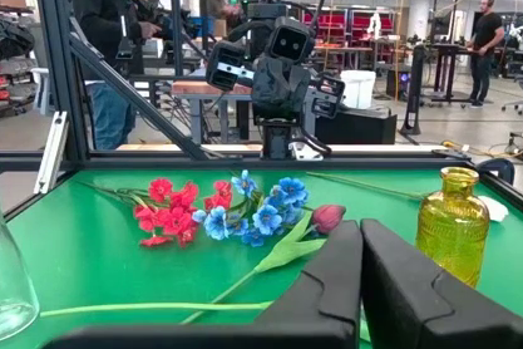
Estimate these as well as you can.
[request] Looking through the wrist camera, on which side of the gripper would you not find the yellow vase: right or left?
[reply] left
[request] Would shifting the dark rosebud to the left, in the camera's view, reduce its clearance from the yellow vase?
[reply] no
